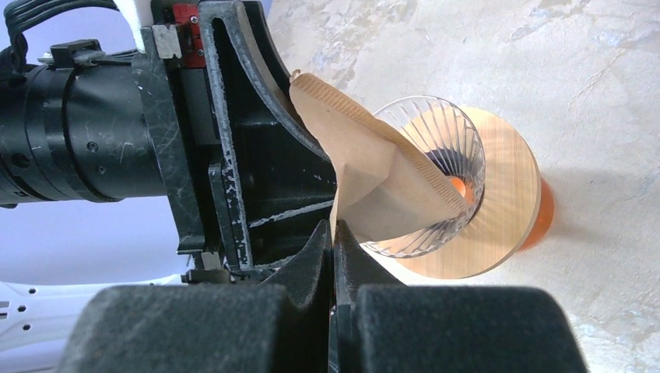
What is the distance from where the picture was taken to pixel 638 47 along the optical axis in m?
0.28

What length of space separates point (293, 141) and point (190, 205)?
46 millimetres

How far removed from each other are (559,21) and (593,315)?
0.28 metres

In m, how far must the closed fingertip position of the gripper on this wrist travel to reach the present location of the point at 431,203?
0.05

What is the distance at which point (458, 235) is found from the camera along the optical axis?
21.8cm

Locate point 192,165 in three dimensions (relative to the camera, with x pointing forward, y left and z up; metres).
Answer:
(0.123, 0.053, 0.010)

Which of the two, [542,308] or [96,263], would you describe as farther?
[96,263]

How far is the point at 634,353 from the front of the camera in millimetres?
254

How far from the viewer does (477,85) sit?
1.236 ft

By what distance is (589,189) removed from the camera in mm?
291

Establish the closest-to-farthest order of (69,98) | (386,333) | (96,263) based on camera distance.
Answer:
(386,333), (69,98), (96,263)

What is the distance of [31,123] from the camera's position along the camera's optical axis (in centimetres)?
11.9

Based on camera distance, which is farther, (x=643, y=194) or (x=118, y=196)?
(x=643, y=194)

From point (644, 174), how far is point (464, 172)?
169mm

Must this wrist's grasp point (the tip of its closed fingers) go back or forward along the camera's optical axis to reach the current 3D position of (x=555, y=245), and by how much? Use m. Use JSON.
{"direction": "forward", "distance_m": 0.151}

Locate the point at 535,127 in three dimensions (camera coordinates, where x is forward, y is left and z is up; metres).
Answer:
(0.329, -0.195, 0.064)

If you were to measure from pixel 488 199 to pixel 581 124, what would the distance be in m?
0.17

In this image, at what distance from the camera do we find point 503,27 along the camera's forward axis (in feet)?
1.21

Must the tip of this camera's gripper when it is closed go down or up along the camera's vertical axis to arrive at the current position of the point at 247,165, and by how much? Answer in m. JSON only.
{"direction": "up", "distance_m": 0.026}

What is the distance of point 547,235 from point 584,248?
2.9 centimetres

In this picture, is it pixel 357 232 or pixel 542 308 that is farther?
pixel 357 232

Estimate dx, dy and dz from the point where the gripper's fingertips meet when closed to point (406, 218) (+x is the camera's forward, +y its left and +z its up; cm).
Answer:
(0.7, -3.4, 0.3)

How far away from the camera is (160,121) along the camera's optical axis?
0.11 meters

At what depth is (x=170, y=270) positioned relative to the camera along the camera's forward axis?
73.4 cm

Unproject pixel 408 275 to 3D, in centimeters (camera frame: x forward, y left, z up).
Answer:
(38.7, -8.3, -9.6)

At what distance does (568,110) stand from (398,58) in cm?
22.6

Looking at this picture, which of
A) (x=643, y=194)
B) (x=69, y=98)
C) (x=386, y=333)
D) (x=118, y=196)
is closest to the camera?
(x=386, y=333)
